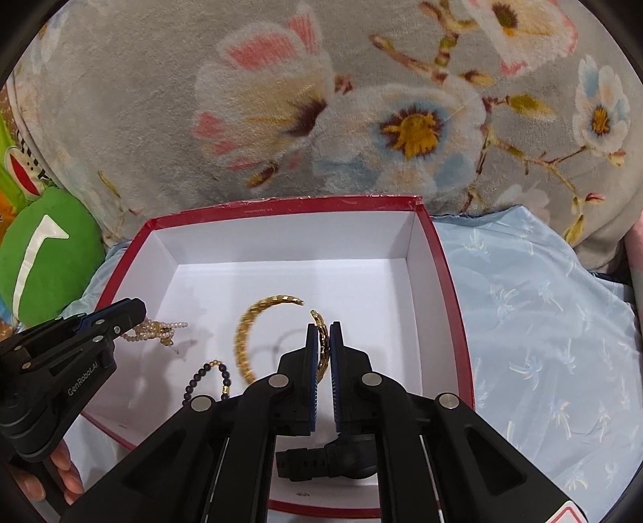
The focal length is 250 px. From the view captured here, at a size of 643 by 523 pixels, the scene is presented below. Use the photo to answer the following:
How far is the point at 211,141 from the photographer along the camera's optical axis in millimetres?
257

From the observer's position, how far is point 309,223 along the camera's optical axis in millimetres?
254

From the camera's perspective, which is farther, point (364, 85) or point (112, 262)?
point (112, 262)

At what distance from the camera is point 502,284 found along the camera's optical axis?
0.249 meters

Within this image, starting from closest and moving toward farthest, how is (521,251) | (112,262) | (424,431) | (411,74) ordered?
(424,431) < (411,74) < (521,251) < (112,262)

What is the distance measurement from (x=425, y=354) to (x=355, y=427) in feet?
0.515

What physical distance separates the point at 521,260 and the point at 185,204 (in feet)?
1.675

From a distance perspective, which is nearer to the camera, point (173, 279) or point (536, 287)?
point (536, 287)

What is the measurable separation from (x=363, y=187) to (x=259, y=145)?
5.67 inches

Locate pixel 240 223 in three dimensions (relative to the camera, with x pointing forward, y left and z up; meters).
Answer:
(0.259, 0.090, 0.051)

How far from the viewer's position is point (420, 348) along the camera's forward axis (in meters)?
0.215

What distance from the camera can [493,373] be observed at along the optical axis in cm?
20.2

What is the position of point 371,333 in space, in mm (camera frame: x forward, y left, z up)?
(236, -47, -61)

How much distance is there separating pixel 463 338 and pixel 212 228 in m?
0.268

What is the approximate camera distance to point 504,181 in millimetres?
266

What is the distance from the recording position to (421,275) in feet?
0.735

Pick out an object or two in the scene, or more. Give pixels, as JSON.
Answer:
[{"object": "black watch", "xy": [322, 459]}, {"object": "gold twisted open bangle", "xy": [242, 334]}]

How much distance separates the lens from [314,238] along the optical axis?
27.1 centimetres
